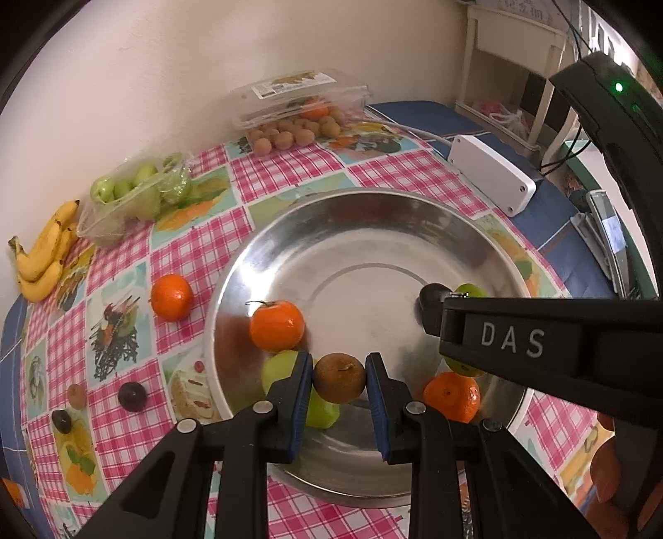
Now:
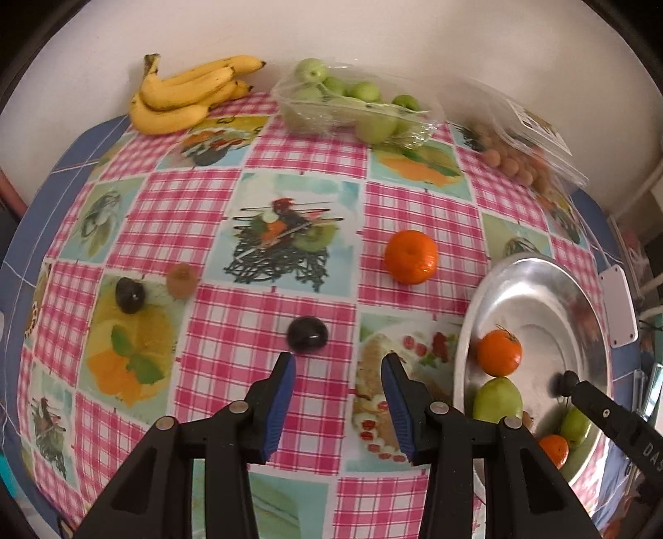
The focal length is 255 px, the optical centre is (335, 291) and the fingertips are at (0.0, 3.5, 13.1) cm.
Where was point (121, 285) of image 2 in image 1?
[54, 417]
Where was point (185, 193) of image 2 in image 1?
[66, 335]
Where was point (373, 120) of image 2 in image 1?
[135, 203]
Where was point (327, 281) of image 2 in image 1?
[139, 350]
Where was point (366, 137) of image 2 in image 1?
[145, 216]
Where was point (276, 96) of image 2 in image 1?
[79, 232]
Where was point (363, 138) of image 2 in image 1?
[145, 218]
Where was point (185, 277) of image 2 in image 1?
[74, 393]
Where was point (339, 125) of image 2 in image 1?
[122, 223]
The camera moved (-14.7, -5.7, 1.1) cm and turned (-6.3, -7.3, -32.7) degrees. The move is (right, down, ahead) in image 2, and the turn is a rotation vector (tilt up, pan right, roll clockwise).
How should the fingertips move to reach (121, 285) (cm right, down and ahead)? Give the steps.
In image 1: (54, 417)
Lens distortion: too large to triangulate
Depth by eye ≈ 14.9 cm
Right of the camera ≈ -16.9 cm
Down from the camera ≈ -0.5 cm
From the fingertips = (right, down, depth) − fingertips = (-16.9, -0.5, 14.9) − (0.0, 3.5, 13.1) = (-16.9, -4.0, 1.8) cm
If I closed now, would that point be between the fingertips? no
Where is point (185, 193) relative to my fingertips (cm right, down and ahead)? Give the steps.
In image 1: (66, 335)
Lens distortion: too large to triangulate
Depth by eye ≈ 20.8 cm
Right of the camera ≈ -14.9 cm
Down from the camera ≈ -9.8 cm
From the fingertips = (right, down, depth) − fingertips = (-14.9, -9.8, 20.8) − (0.0, 3.5, 13.1) = (-14.9, -13.3, 7.7) cm
If I closed now, would that point be between the fingertips? no
